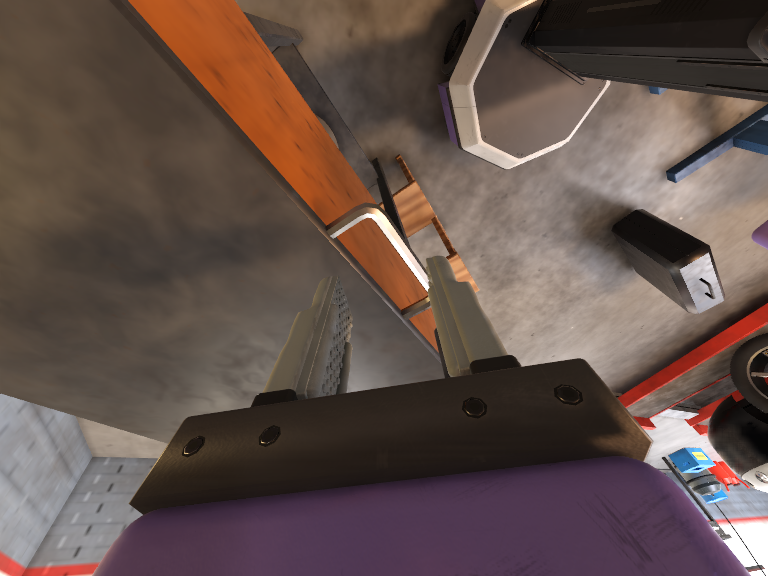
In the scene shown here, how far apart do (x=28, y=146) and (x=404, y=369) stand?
0.347 meters

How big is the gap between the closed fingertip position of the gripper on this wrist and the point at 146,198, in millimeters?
175

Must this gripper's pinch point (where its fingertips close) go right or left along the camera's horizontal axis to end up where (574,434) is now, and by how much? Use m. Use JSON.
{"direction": "right", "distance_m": 0.031}

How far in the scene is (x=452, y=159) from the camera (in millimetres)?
1231

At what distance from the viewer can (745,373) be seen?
82.81 inches

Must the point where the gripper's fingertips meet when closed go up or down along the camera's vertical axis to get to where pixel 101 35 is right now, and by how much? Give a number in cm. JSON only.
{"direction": "up", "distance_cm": 12.4}

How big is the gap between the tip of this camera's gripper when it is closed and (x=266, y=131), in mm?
178

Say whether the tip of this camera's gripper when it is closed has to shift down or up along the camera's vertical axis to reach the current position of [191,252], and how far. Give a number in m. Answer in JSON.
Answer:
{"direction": "up", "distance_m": 0.028}

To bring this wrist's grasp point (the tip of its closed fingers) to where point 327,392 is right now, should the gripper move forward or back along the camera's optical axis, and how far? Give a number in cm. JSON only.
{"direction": "back", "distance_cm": 5.2}

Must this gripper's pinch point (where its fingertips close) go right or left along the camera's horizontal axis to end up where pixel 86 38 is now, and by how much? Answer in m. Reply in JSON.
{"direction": "left", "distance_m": 0.147}

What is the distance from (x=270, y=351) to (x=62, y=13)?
0.852 feet

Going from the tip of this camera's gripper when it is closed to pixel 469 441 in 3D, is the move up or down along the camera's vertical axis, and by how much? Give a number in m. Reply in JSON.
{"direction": "down", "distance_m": 0.027}

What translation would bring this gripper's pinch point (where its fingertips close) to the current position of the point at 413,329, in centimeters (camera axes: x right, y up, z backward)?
(3.0, -4.4, -15.9)

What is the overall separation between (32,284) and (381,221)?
27.2cm

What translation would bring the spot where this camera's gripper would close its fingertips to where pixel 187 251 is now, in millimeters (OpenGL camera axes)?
(-151, 29, -68)

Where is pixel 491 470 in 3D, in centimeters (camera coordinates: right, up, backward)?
(1.8, -3.1, -4.9)

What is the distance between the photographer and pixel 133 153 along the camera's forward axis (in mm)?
176

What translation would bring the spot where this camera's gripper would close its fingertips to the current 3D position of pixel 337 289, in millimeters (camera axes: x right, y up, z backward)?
(-24, 0, 15)

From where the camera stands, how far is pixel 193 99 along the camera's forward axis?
0.163m

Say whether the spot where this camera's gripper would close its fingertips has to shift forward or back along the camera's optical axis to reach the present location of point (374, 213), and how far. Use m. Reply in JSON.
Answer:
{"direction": "forward", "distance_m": 0.067}
